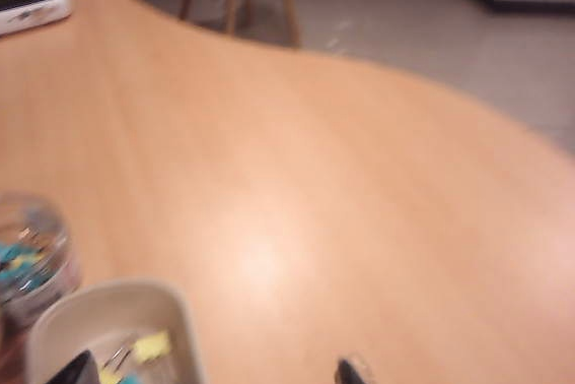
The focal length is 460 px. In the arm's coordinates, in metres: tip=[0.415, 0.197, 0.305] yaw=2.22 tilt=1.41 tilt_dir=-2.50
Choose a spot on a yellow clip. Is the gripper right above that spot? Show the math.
Yellow clip: pixel (152, 346)
Spot straight below the gripper: below the picture
Gap right in the picture ≈ -0.070 m
Gap up in the picture ≈ 0.141 m
Picture right, in the arm's axes = (cos(yaw), sin(yaw)) = (cos(2.22), sin(2.22)) = (-0.605, 0.797)
Picture up, in the arm's axes = (-sin(yaw), cos(yaw)) = (-0.797, -0.605)
Move = gap right · picture right + gap up · picture up = -0.070 · (-0.605, 0.797) + 0.141 · (-0.797, -0.605) = (-0.070, -0.141) m
Target = tip + move = (0.415, 0.197) + (-0.070, -0.141) = (0.345, 0.056) m
Length of the move = √((-0.070)² + (-0.141)²) = 0.157 m
Lined up (within 0.02 m)? 0.157 ≥ 0.02, so no
